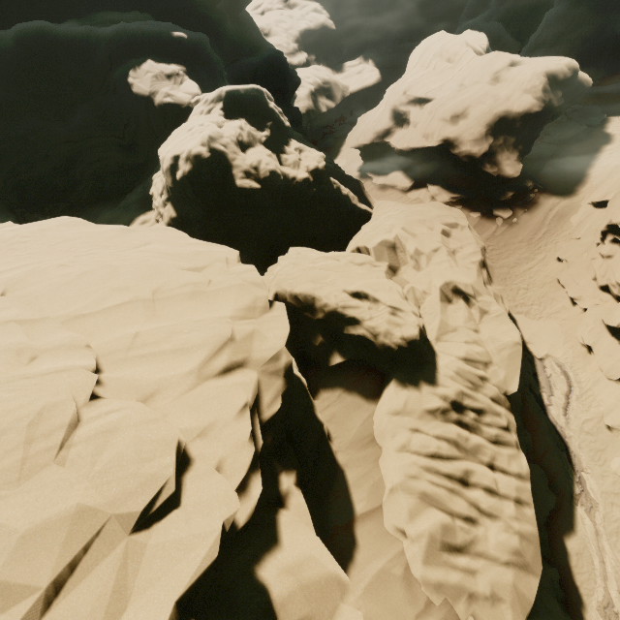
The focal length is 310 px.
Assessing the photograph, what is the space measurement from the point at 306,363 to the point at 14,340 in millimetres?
7947

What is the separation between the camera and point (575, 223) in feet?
65.9

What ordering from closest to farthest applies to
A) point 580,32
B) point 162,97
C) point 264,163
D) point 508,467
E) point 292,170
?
point 508,467 < point 264,163 < point 292,170 < point 162,97 < point 580,32

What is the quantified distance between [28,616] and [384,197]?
28.3 meters

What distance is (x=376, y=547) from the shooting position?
8.25m

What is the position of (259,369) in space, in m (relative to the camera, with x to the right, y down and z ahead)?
(-1.31, 1.54, 8.01)

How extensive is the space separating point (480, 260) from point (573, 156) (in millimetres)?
17483

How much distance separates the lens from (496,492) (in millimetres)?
9766

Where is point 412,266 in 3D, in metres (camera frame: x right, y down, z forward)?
(4.58, -1.93, 13.91)

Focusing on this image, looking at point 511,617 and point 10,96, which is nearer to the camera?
point 511,617

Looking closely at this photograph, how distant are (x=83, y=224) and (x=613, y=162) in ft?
106

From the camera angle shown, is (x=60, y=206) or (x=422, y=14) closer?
(x=60, y=206)

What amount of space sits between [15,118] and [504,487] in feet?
96.8

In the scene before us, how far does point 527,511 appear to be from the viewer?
9.83 metres

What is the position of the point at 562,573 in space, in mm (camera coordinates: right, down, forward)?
(8630, 8995, 10602)

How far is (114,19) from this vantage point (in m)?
22.6

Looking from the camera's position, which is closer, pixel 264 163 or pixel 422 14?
pixel 264 163

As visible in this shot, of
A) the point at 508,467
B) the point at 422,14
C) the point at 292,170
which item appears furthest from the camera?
the point at 422,14

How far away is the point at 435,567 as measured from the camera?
825cm

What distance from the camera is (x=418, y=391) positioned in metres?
10.5

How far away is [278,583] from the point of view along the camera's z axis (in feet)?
18.5

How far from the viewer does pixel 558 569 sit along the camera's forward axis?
1066 centimetres

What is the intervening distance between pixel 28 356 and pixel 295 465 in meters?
6.29
